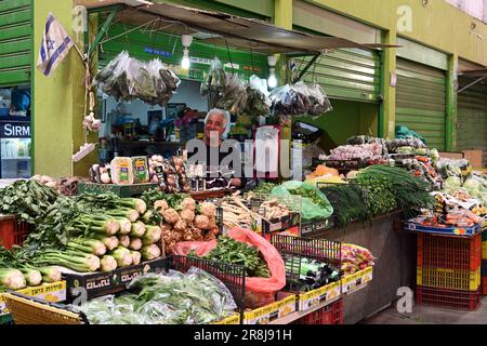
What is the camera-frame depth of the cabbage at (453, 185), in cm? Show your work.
Opposite edges: (443, 184), (461, 184)
Physical size across the line of sight ~ 29.6 cm
Size in pixels = 461 - 443 = 18 px
Focal length ~ 590 px
Depth = focal length * physical size / size in pixels = 590 * 29.6 / 18 = 970.2 cm
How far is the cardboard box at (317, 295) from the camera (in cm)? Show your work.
Opposite edges: (298, 303), (341, 288)
Physical size across the line of sight ~ 29.7 cm
Size in pixels = sqrt((341 - 298)**2 + (303 - 288)**2) = 46 px
Depth = focal length * physical size / size in pixels = 590 * 29.7 / 46 = 380.9 cm
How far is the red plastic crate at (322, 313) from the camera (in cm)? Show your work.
Opposite edges: (295, 322), (342, 321)
Physical size across the line of sight ~ 32.7 cm
Size in pixels = sqrt((342 - 295)**2 + (322 - 321)**2) = 47 px
Depth = focal length * physical size / size in pixels = 590 * 32.7 / 47 = 410.5 cm
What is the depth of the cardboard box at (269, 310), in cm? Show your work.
Opposite edges: (243, 322), (296, 301)
Physical size across the line of sight ~ 33.4 cm
Size in pixels = sqrt((296 - 243)**2 + (322 - 301)**2) = 57 px
Depth = focal length * physical size / size in pixels = 590 * 33.4 / 57 = 345.7 cm
